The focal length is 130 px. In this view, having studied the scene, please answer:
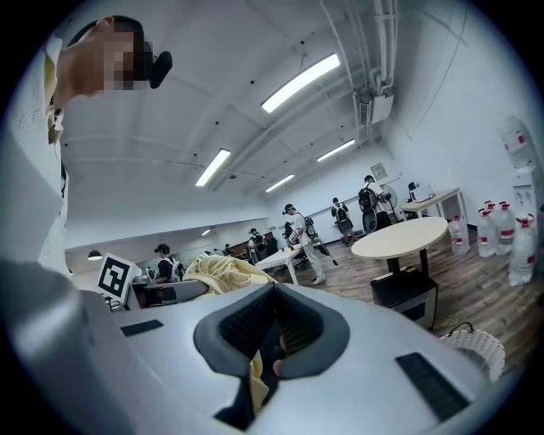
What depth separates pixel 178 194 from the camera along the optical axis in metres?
3.537

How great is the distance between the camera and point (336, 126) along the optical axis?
3.389 meters

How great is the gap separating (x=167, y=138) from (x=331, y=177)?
19.399ft

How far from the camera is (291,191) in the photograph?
6.312 meters

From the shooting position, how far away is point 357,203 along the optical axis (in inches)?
190.95

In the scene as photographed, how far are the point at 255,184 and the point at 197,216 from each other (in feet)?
9.852

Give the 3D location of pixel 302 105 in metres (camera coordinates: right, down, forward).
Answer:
(0.687, -2.741, 2.379)

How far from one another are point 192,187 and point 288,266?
412.4 cm

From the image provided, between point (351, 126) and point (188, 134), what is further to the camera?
point (351, 126)

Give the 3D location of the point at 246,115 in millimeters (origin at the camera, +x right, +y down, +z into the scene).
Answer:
(-619, -2412, 2378)

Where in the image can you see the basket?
(475,345)

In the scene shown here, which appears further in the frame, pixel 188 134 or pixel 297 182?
pixel 297 182

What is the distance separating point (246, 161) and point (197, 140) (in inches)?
60.00

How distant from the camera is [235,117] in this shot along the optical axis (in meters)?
2.357

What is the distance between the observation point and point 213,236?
6.637 m

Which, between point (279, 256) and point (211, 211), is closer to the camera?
point (279, 256)

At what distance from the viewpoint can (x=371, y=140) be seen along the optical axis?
400.1cm

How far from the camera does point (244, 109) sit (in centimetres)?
221.0
